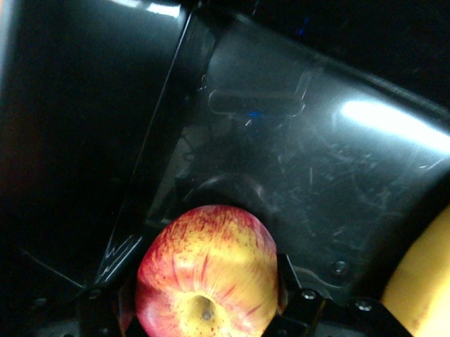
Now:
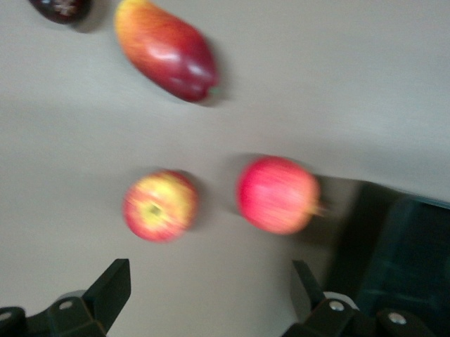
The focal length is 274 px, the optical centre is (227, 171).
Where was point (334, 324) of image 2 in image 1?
on the gripper
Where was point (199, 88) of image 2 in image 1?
out of view
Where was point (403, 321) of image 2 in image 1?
on the gripper
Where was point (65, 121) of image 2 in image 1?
out of view
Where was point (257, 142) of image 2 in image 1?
out of view
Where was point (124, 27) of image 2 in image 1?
out of view
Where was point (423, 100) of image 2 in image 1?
out of view
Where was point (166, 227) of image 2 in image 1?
out of view
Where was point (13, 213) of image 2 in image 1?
out of view
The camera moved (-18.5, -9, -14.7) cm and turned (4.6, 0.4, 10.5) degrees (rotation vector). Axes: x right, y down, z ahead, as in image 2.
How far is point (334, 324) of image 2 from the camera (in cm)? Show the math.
In image 1: it moves with the camera, so can't triangulate
Depth by eye ≈ 9.3 cm
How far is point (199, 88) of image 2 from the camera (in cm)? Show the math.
In image 1: out of view, so can't triangulate
Depth by eye ≈ 26.0 cm
